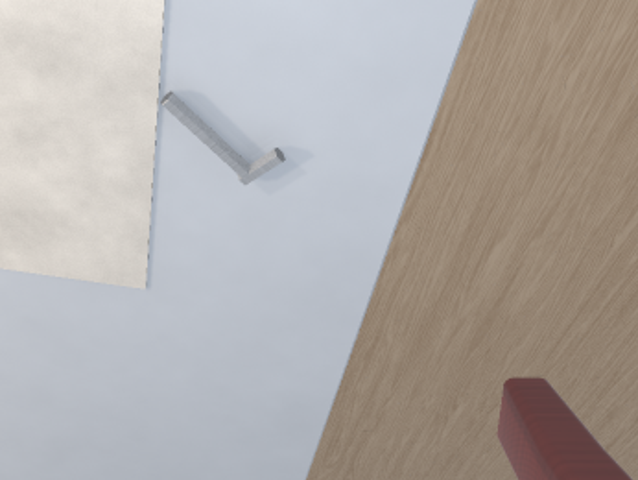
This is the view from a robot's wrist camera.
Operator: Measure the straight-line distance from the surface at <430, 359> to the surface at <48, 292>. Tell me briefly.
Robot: It's about 125.8 cm.
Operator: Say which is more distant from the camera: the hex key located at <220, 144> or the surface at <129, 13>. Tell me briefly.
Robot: It would be the hex key located at <220, 144>.
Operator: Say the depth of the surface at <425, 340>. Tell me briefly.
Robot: Looks like 154.4 cm.
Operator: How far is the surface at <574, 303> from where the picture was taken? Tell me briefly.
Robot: About 145.2 cm from the camera.
